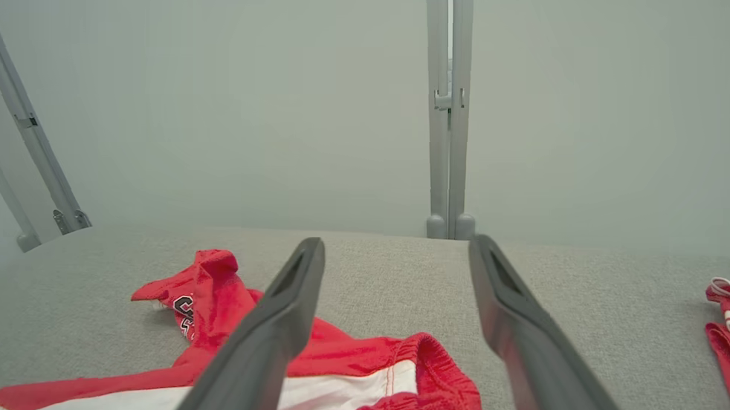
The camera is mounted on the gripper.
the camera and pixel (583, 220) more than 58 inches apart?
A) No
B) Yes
A) No
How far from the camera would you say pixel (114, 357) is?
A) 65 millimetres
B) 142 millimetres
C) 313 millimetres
C) 313 millimetres
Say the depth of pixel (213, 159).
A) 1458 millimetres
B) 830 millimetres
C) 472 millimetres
B) 830 millimetres
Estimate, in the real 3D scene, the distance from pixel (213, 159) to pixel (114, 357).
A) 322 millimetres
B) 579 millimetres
B) 579 millimetres
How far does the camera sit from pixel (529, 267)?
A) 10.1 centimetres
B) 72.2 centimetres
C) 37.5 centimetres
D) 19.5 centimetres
C) 37.5 centimetres
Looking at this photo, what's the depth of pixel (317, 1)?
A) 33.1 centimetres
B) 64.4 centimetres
B) 64.4 centimetres
